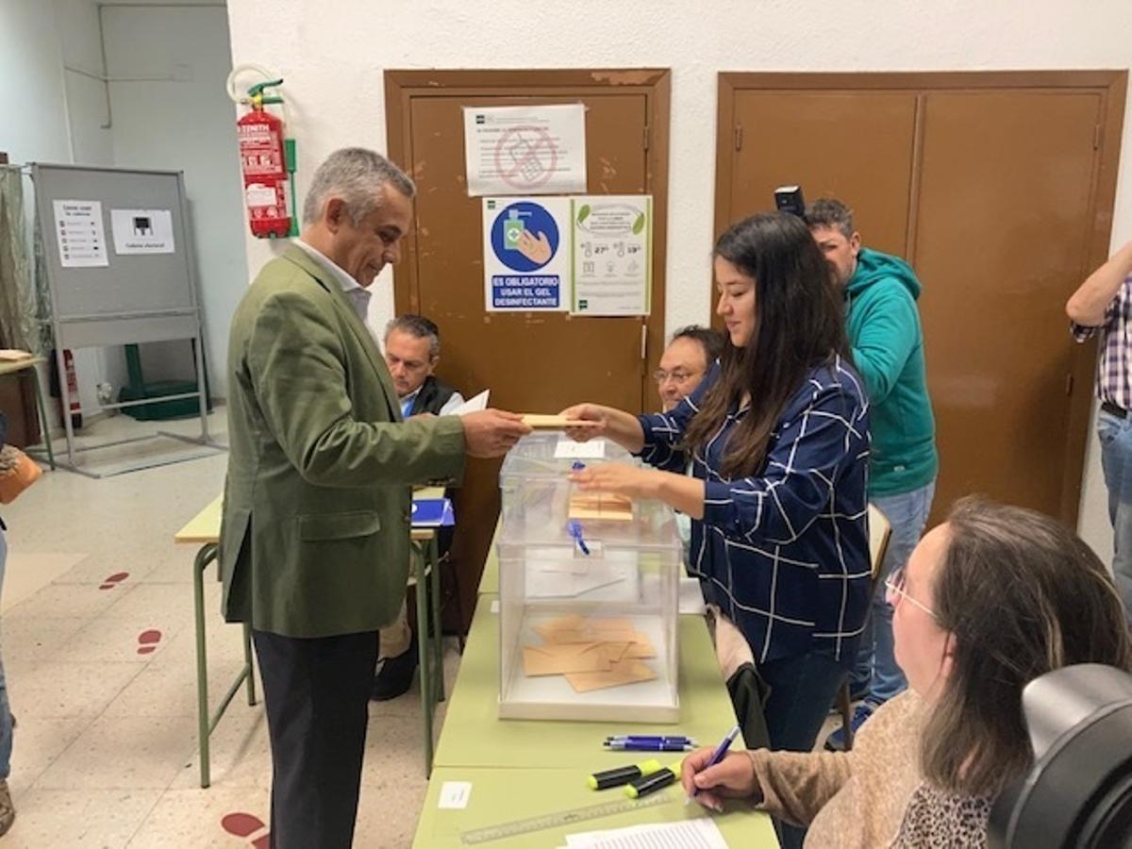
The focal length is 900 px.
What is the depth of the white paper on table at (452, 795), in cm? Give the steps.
Opposite edges: (438, 794), (470, 794)
Real size across the view ≈ 4.4 cm
Size in pixels = 470 - 438 = 32 px
Distance = focal length * real size / size in pixels = 900 * 4.4 / 32 = 123.8 cm
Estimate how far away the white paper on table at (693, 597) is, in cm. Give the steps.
Opposite edges: (691, 577), (691, 614)
Real size across the view ≈ 7.9 cm
Size in pixels = 614 - 577 = 37 px
Distance = focal length * real size / size in pixels = 900 * 7.9 / 37 = 192.2 cm
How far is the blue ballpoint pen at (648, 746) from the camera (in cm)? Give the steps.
Opposite edges: (603, 747), (694, 748)
Real size across the view ≈ 13.8 cm
Size in pixels = sqrt((694 - 603)^2 + (748 - 747)^2) = 91 px
Distance = focal length * real size / size in pixels = 900 * 13.8 / 91 = 136.5 cm
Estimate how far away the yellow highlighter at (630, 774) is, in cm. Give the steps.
Opposite edges: (587, 784), (663, 765)
Real size across the view ≈ 11.0 cm
Size in pixels = sqrt((663 - 587)^2 + (784 - 765)^2) = 78 px
Distance = focal length * real size / size in pixels = 900 * 11.0 / 78 = 126.9 cm
